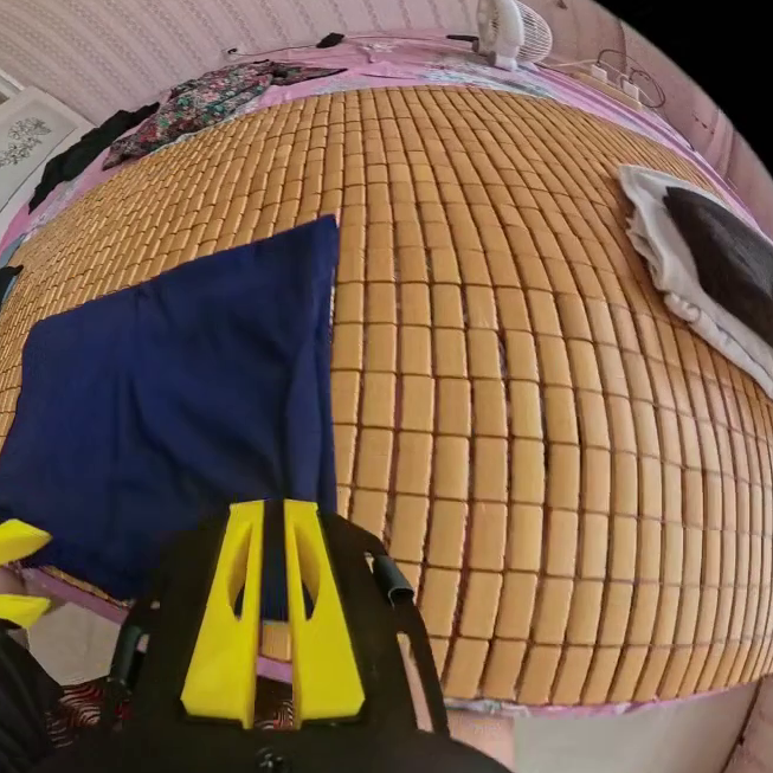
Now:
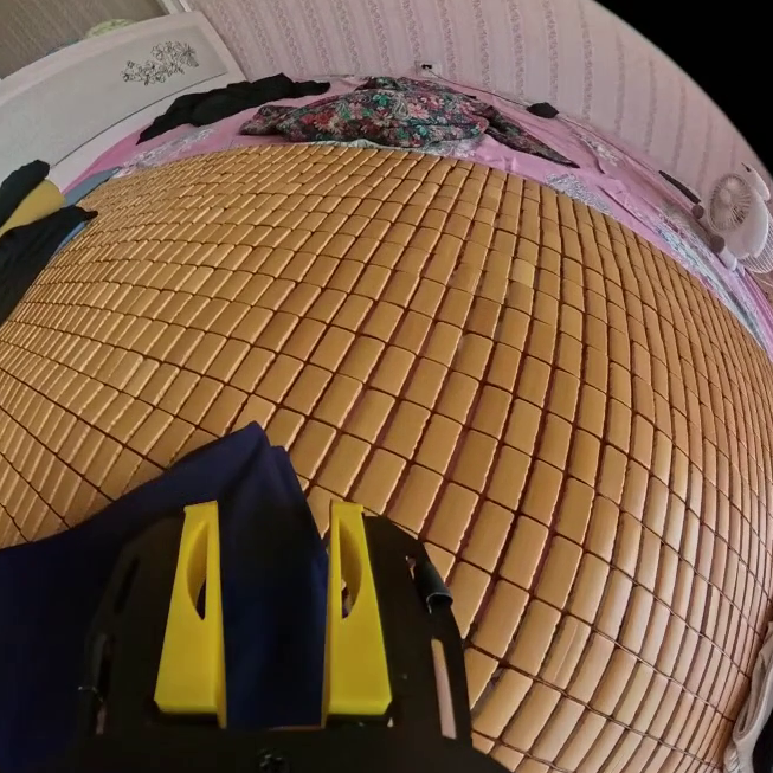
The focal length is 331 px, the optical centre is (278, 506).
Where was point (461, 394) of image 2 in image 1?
[241, 219]
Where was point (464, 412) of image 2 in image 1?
[243, 224]
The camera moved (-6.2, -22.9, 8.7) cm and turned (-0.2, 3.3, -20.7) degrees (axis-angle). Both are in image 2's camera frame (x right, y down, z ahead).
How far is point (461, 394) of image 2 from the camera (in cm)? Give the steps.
Same point in image 1: (241, 219)
Lens distortion: too large to triangulate
Estimated depth: about 18.6 cm
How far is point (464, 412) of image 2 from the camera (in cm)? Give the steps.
Same point in image 1: (243, 224)
Lens distortion: too large to triangulate
Estimated depth: about 18.2 cm
